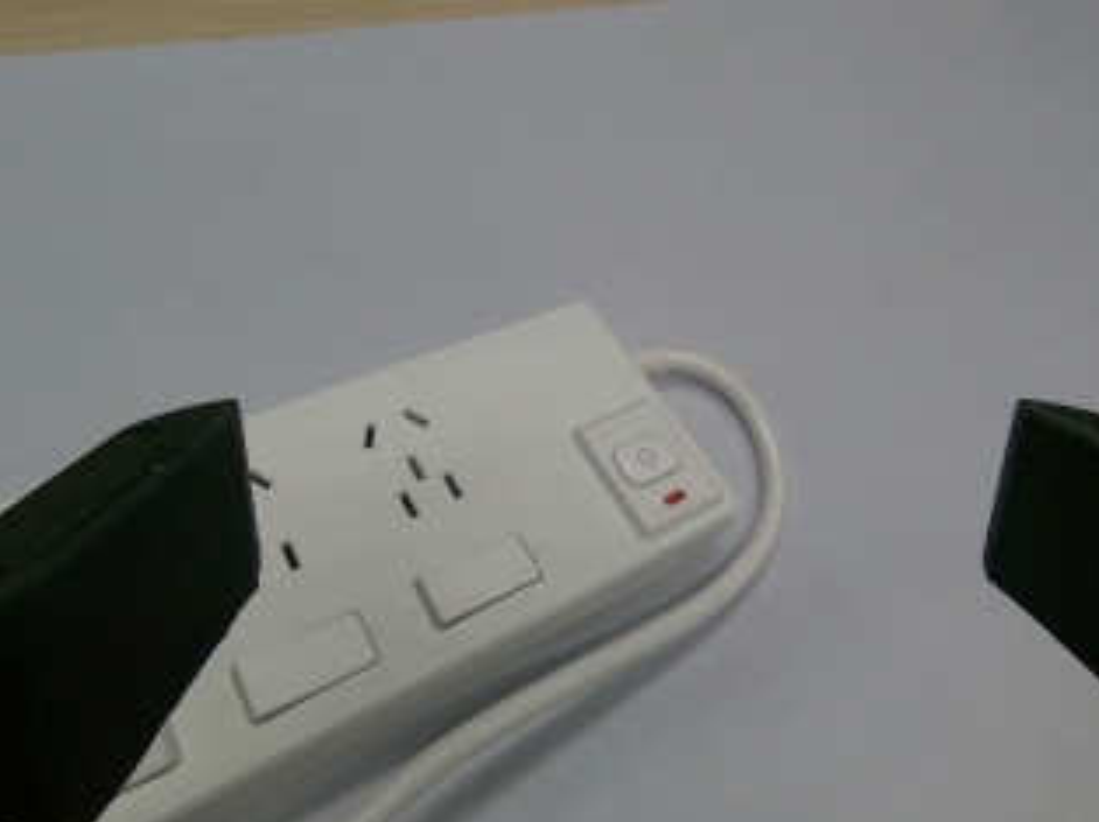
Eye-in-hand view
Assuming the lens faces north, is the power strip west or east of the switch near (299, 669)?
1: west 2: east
2
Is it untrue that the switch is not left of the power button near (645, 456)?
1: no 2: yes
2
